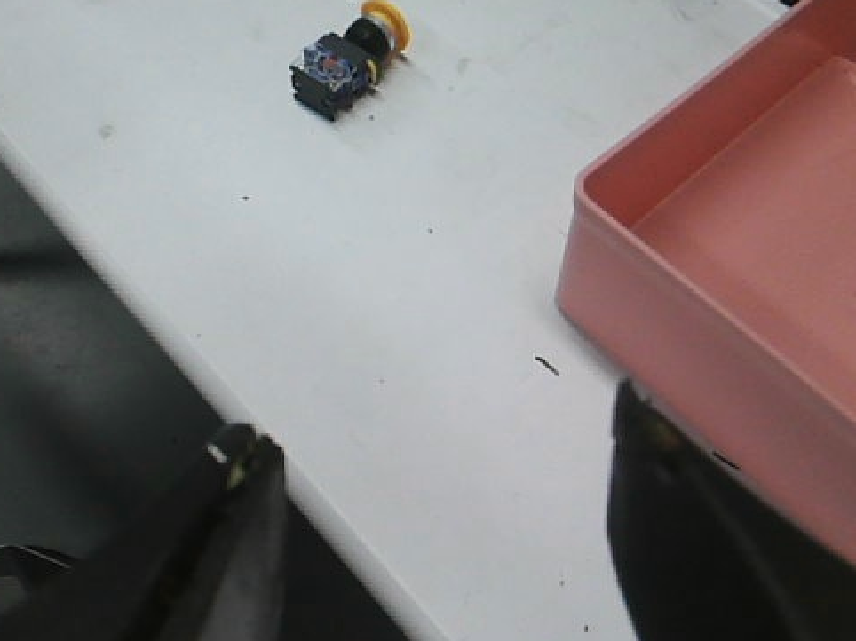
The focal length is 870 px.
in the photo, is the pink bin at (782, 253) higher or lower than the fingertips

higher

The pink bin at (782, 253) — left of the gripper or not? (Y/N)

N

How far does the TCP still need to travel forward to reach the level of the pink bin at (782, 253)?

14.6 in

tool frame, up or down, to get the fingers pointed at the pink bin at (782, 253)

down

